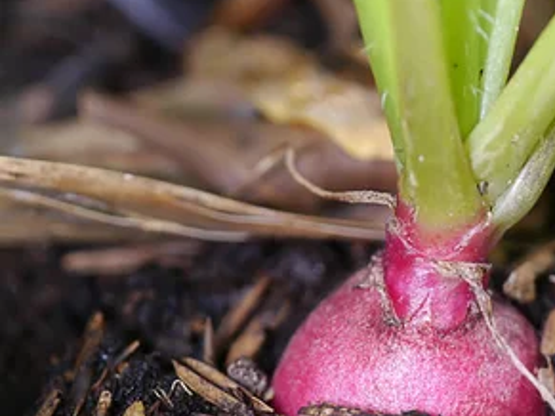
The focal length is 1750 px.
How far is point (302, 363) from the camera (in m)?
0.200
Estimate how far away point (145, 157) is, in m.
0.256
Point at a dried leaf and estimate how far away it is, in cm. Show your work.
Location: (296, 90)
Edges: (197, 37), (391, 145)
Apparent size = √((391 - 197)² + (145 - 37)²) = 222 px
True size ≈ 3.3 cm
Distance = focal length · true size / apparent size = 1750 · 3.3 / 222 = 26.0 cm
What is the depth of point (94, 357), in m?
0.211
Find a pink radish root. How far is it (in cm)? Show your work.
Location: (420, 344)
Edges: (313, 312), (538, 394)
Apparent size = √((538 - 313)² + (394 - 312)²) = 239 px
True size ≈ 2.7 cm
Distance = focal length · true size / apparent size = 1750 · 2.7 / 239 = 19.8 cm
